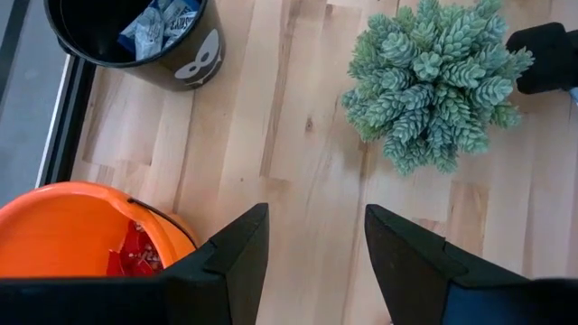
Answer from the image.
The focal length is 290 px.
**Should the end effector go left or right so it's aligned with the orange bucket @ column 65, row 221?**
I'd say left.

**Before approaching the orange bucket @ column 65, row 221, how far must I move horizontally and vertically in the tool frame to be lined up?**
Move 21.0 cm to the left and 7.9 cm down.

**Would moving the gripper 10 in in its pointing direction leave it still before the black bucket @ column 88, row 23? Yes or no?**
no

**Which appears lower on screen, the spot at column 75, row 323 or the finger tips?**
The spot at column 75, row 323 is lower in the 2D image.

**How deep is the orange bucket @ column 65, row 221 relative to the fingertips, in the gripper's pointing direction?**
12.6 cm ahead.

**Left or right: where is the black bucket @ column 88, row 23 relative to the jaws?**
Left, as far as I can tell.

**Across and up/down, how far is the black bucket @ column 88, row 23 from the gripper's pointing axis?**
Aligning the claw with the black bucket @ column 88, row 23 in the end effector's frame takes 21.2 cm to the left and 9.0 cm up.

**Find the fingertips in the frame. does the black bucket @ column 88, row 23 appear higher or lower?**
In the frame, the black bucket @ column 88, row 23 appears higher than the fingertips.

